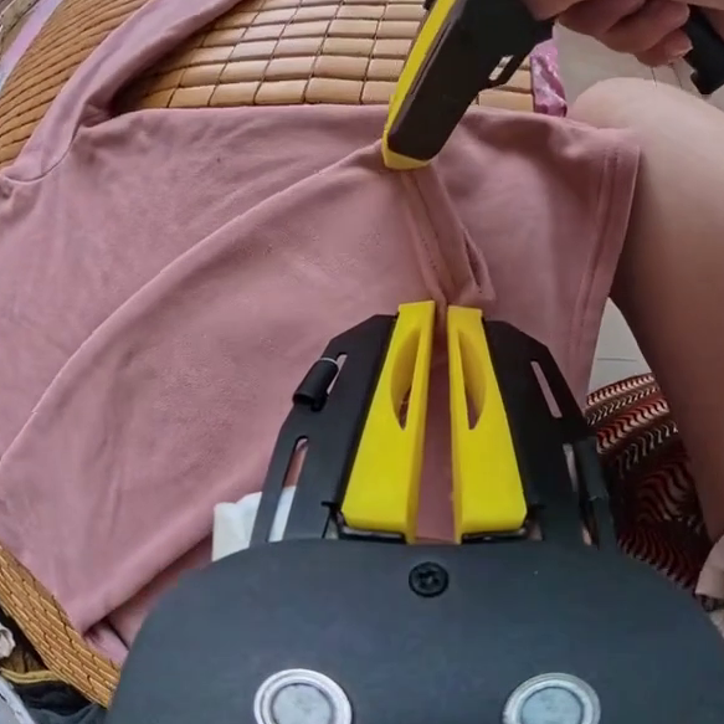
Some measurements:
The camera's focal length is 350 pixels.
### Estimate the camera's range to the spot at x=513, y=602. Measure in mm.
45 millimeters.

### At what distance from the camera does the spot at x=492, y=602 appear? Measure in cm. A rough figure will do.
5 centimeters.

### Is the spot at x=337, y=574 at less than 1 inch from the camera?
Nope.

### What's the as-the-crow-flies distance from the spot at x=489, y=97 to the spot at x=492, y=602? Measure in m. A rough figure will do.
0.24 meters.

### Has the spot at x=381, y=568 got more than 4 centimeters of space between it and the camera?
Yep.

